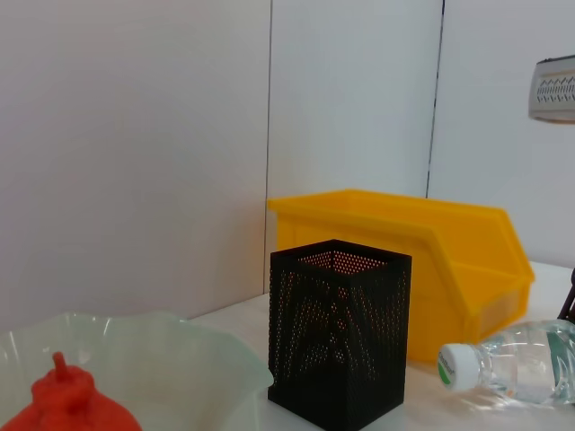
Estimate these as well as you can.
Query: What distance separates the plate at (181,345) from the camera in m? Leave out the unit.
Result: 0.383
Query: Quick one: depth of the orange at (67,409) in m? Leave out the unit.
Result: 0.263
Query: Looking at this photo, what's the depth of the holder at (340,337) in m? Leave out the unit.
Result: 0.339
